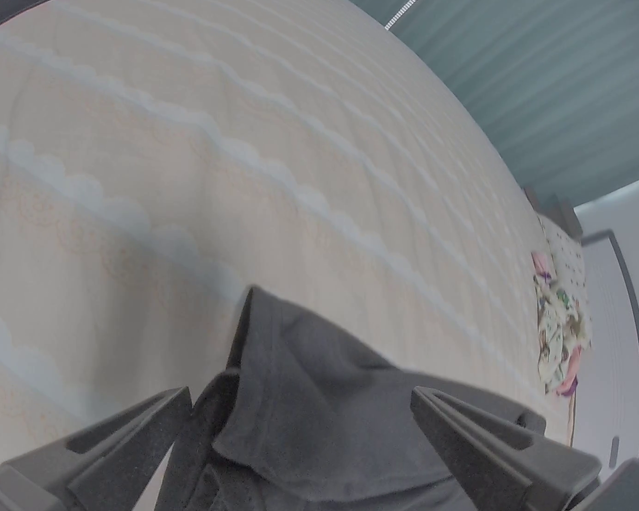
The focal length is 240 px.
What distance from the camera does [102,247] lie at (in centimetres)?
8.1

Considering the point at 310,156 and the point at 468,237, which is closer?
the point at 310,156

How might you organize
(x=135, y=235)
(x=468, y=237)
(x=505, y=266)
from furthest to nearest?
(x=505, y=266) → (x=468, y=237) → (x=135, y=235)

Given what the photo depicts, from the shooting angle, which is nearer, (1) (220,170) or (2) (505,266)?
(1) (220,170)

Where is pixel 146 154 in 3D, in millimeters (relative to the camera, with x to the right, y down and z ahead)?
(-91, -57, 105)

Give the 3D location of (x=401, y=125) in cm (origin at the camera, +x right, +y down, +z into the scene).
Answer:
(11.4, -17.9, 30.5)

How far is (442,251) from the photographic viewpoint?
0.240 m

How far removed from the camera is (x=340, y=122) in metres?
0.216

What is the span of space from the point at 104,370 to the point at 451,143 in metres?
0.565

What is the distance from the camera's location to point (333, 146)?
19.5 cm

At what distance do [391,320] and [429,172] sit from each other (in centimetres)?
22.2

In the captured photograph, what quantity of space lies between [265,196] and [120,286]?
9.1cm

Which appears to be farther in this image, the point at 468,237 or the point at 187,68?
the point at 468,237

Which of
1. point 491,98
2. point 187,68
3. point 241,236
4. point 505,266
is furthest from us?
point 491,98

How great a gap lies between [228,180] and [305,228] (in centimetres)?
5.4

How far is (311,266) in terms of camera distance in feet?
0.459

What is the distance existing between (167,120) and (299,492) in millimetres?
218

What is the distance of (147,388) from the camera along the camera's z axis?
0.073m

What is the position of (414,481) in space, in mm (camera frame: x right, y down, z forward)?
(74, 163, 126)

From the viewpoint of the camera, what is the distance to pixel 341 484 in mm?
98

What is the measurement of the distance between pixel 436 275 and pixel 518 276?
1.238 feet

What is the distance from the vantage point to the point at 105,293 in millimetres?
76

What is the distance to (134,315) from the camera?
80 mm
